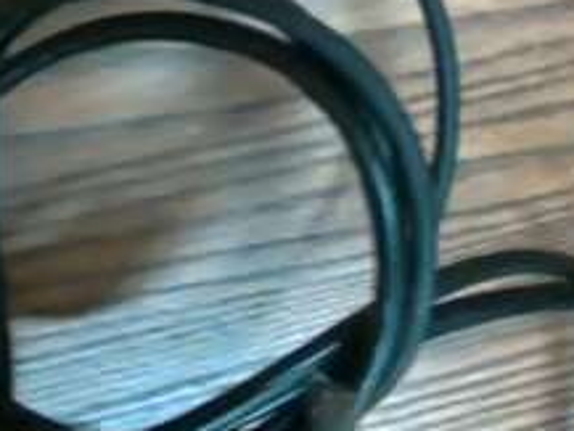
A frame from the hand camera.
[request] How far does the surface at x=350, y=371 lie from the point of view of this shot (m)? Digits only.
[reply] 0.144
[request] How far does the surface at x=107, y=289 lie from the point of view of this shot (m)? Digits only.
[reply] 0.172
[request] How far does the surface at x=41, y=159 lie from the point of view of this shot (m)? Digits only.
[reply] 0.161
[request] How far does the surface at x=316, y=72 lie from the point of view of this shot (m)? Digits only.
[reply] 0.136
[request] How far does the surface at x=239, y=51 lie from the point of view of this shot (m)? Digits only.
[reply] 0.139
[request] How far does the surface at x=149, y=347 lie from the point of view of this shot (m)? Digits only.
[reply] 0.179
